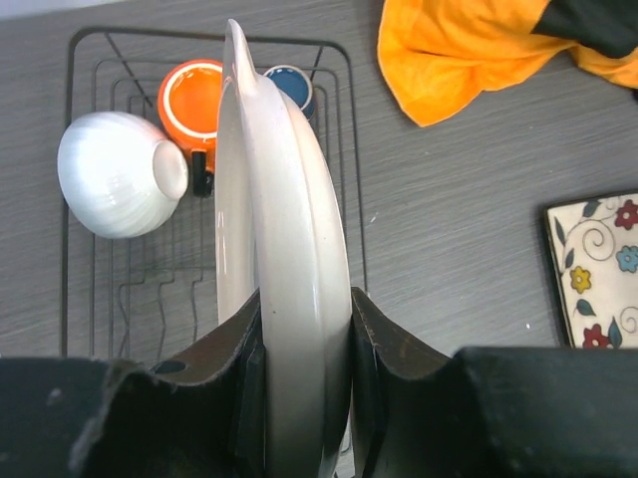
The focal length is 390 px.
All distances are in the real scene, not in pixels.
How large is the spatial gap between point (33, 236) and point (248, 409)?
0.46m

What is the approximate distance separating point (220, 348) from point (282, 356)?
20mm

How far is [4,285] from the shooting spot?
16.12 inches

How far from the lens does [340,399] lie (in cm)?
10.6

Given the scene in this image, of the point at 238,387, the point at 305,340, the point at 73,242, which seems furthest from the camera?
the point at 73,242

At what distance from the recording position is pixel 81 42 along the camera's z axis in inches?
17.41

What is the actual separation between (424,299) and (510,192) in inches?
7.21

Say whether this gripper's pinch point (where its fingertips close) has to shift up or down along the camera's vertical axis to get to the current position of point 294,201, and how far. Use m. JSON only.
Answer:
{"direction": "up", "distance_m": 0.029}

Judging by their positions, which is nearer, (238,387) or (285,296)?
(238,387)

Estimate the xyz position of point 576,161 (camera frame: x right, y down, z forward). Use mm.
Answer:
(348, -108, 525)

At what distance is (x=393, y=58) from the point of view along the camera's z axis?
48.1 cm

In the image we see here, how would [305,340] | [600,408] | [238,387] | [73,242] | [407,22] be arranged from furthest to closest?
[407,22]
[73,242]
[305,340]
[238,387]
[600,408]

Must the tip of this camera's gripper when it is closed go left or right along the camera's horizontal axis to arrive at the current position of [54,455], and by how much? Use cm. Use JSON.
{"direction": "left", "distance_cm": 1.7}

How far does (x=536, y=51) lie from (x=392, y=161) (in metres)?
0.24

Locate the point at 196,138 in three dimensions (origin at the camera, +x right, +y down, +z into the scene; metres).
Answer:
(-0.110, -0.091, 0.347)

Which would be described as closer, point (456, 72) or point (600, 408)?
point (600, 408)

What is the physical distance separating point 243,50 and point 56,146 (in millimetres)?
400

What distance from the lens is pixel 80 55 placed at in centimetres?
44.1

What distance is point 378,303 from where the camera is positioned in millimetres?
467

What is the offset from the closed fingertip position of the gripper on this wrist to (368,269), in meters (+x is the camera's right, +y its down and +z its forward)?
(0.061, 0.016, 0.319)

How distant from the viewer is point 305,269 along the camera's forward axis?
0.10 m

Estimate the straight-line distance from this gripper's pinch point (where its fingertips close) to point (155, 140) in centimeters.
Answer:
25.9

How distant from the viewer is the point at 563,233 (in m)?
0.50

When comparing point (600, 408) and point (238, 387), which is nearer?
point (600, 408)

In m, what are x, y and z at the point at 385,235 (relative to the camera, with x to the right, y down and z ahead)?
(0.079, -0.007, 0.475)

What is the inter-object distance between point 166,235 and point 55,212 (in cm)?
12.1

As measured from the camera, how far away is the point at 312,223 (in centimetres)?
10.5
